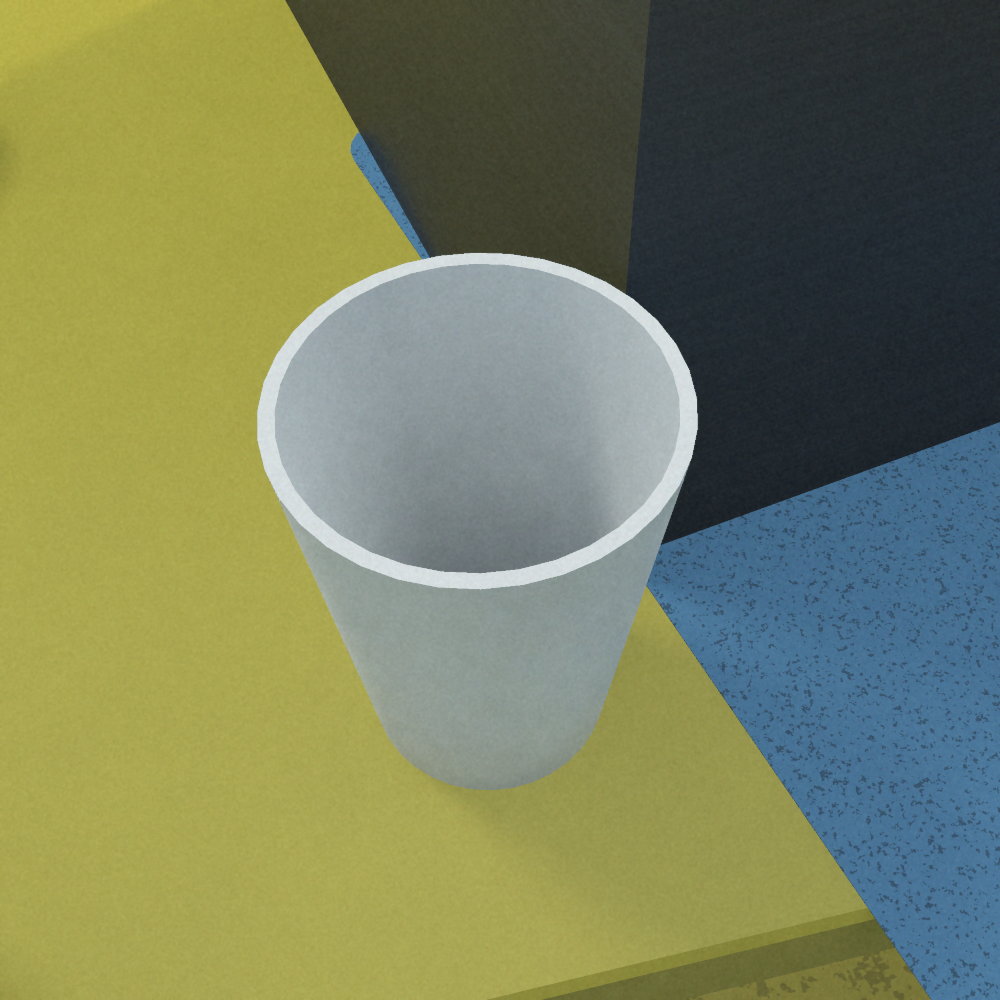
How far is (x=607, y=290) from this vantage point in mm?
249

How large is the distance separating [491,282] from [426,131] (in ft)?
0.38

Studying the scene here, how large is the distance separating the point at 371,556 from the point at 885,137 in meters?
0.13

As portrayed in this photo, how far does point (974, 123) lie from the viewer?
0.26 meters

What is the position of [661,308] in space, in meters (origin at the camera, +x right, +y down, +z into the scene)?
(0.032, -0.038, 0.264)

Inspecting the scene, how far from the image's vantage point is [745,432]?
311mm

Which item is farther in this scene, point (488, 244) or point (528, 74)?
point (488, 244)

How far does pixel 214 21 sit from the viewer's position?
1.550 feet

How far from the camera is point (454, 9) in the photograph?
299 millimetres

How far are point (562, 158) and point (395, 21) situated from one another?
0.357ft

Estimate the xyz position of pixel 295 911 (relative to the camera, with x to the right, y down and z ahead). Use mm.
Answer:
(-43, 86, 280)

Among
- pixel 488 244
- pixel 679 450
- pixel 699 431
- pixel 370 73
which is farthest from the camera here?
pixel 370 73

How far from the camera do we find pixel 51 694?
0.31 meters

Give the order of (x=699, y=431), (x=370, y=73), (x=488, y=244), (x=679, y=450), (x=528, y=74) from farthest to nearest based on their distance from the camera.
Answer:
(x=370, y=73)
(x=488, y=244)
(x=699, y=431)
(x=528, y=74)
(x=679, y=450)

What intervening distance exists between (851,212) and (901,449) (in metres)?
0.10

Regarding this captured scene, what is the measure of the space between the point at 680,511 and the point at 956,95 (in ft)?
0.38

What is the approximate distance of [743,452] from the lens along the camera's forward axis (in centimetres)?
31.7

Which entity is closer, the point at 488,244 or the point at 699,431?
the point at 699,431

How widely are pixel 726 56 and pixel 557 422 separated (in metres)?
0.09

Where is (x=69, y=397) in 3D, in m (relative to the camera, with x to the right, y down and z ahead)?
(-0.118, -0.028, 0.367)

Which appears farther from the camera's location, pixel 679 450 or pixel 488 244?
pixel 488 244

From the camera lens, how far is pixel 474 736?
267mm

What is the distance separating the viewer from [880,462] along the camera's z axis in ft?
1.14
